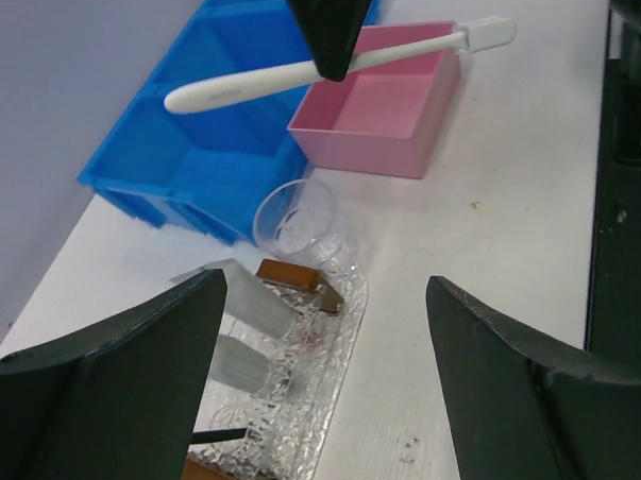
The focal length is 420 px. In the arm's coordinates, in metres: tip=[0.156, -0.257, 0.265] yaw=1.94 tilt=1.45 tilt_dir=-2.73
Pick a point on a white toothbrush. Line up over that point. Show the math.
White toothbrush: pixel (490, 33)
Spot straight below the gripper: (431, 407)
Offset right in the picture ~ 0.079 m
Offset up in the picture ~ 0.136 m
Picture right, in the arm's axes = (cos(yaw), sin(yaw)) = (cos(1.94), sin(1.94)) = (-0.361, 0.933)
Picture up, in the arm's axes = (-sin(yaw), cos(yaw)) = (-0.933, -0.361)
Move = offset right * picture right + offset up * picture up = 0.079 * (-0.361, 0.933) + 0.136 * (-0.933, -0.361) = (-0.155, 0.025) m
Target = tip + move = (0.156, -0.257) + (-0.155, 0.025) = (0.001, -0.232) m
Length of the move = sqrt((-0.155)**2 + 0.025**2) = 0.157 m
Lined up before the move (within 0.02 m)? 0.157 >= 0.02, so no
